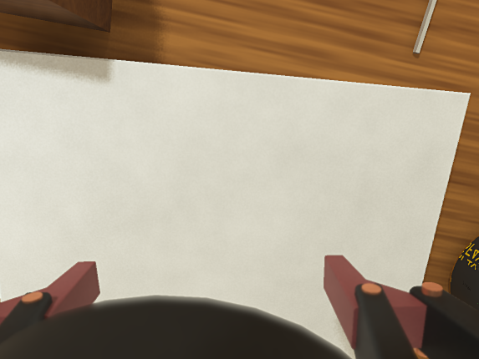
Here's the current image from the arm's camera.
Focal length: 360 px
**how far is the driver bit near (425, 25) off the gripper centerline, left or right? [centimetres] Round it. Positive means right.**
9

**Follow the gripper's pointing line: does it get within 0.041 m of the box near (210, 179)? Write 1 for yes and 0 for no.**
1

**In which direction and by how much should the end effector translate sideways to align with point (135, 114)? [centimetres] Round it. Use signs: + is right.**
-3

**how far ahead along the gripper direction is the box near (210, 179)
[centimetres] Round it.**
4

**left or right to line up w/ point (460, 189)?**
right

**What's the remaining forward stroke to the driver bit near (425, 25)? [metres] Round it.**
0.07

